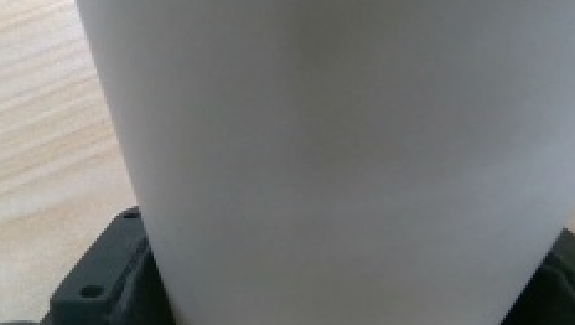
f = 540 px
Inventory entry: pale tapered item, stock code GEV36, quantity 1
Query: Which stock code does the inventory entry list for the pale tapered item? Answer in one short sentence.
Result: The stock code is GEV36.
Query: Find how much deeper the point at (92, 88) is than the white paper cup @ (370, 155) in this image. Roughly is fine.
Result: 0.10 m
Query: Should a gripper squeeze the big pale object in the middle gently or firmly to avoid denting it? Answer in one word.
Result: Gently
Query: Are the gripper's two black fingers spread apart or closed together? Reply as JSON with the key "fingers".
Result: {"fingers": "spread apart"}
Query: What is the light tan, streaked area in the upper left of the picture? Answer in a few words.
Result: A wood-grain surface
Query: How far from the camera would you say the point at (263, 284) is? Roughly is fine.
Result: 0.06 m
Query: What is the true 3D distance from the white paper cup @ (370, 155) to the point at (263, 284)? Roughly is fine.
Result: 0.02 m
